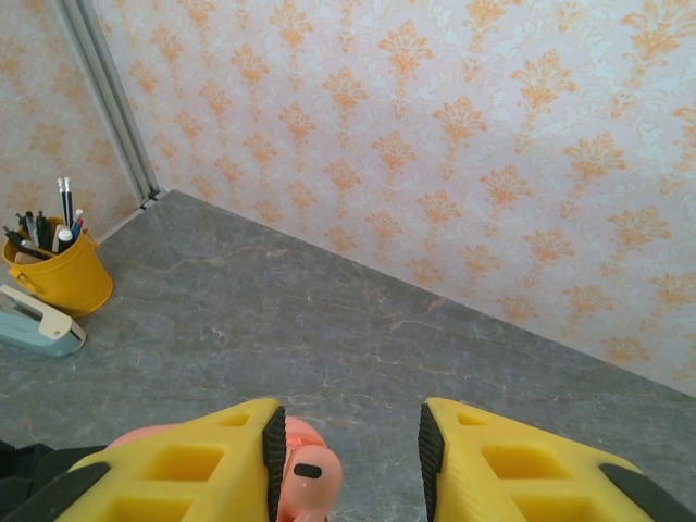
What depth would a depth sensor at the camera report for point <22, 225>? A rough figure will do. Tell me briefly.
The image puts point <22, 225> at a depth of 567 mm.

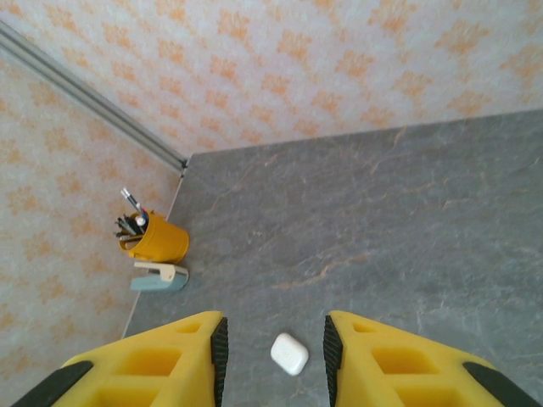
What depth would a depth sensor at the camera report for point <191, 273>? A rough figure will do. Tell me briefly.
The image puts point <191, 273> at a depth of 709 mm.

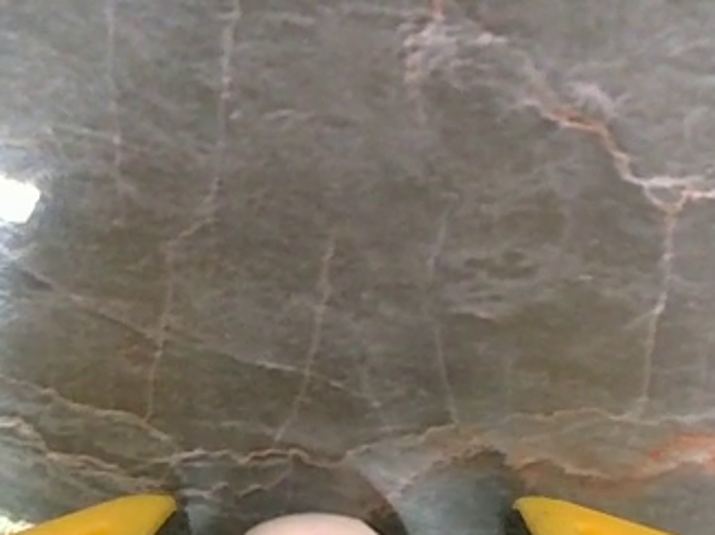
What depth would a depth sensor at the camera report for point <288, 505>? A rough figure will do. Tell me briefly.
The image puts point <288, 505> at a depth of 92 mm.

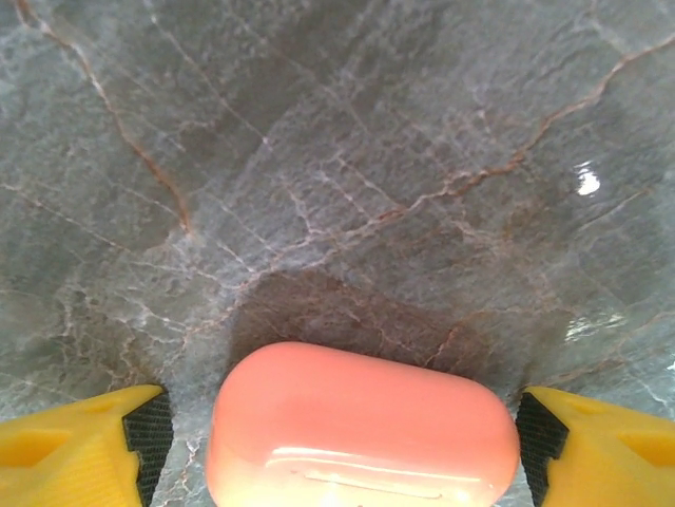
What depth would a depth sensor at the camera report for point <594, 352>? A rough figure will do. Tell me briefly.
The image puts point <594, 352> at a depth of 86 mm.

